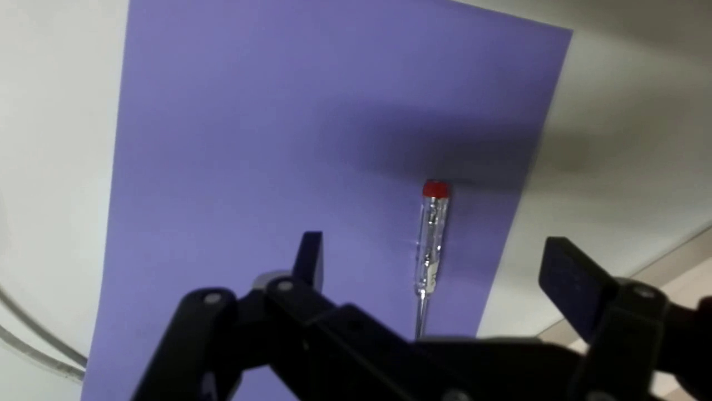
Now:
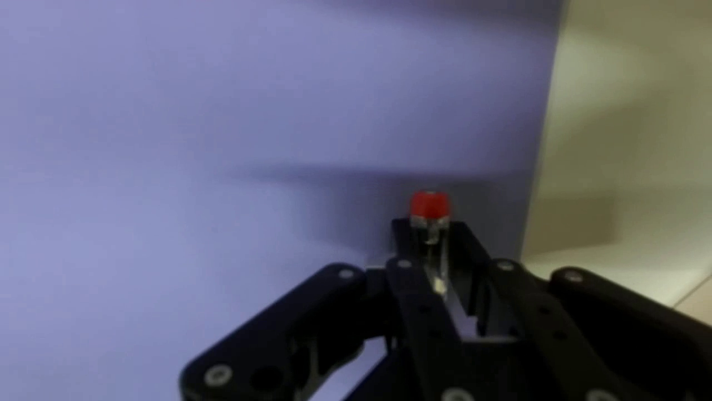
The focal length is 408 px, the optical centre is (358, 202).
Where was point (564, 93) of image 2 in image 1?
[552, 134]
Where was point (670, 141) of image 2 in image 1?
[619, 177]
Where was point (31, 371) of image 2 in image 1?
[165, 267]
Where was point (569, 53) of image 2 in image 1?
[559, 109]
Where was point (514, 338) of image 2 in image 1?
on the gripper
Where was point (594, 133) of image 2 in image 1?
[568, 164]
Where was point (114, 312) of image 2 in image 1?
[228, 235]
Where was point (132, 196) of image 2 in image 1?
[256, 159]
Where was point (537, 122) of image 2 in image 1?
[531, 151]
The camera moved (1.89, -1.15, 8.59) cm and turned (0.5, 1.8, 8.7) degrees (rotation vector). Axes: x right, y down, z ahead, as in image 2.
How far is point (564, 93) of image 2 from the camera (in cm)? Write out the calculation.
In image 1: (552, 134)
Lens distortion: small
Without the rotation = (552, 134) rotated by (-0.5, -1.8, -8.7) degrees = (524, 111)
Shift in x = 524 - 564 = -40 px
Pixels from centre = 524 - 358 = 166 px
Depth = (focal length * move right - pixels from centre * move ahead) / shift = (408 * 1.89 - 166 * 8.59) / (-40) = (771.12 - 1425.94) / (-40) = -654.82 / (-40) = 16.4 cm
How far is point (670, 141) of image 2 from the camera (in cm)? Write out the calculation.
In image 1: (619, 177)
Lens distortion: small
Without the rotation = (619, 177) rotated by (-0.5, -1.8, -8.7) degrees = (595, 144)
Shift in x = 595 - 670 = -75 px
Pixels from centre = 595 - 358 = 237 px
Depth = (focal length * move right - pixels from centre * move ahead) / shift = (408 * 1.89 - 237 * 8.59) / (-75) = (771.12 - 2035.83) / (-75) = -1264.71 / (-75) = 16.9 cm
